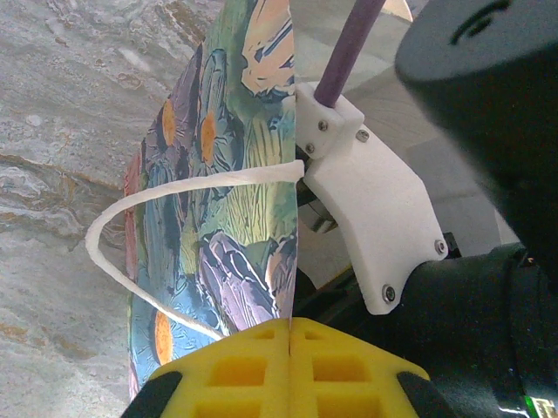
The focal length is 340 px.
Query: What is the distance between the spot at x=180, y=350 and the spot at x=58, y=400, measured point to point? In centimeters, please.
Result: 15.3
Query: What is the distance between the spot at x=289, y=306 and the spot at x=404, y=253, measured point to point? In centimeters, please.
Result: 4.9
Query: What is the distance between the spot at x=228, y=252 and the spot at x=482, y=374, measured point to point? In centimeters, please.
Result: 8.8
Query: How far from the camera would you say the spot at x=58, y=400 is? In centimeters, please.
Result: 26.3
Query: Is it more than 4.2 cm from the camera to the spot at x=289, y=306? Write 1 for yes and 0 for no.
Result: 1
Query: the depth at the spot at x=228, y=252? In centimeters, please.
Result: 12.9
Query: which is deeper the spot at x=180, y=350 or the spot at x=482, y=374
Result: spot at x=180, y=350
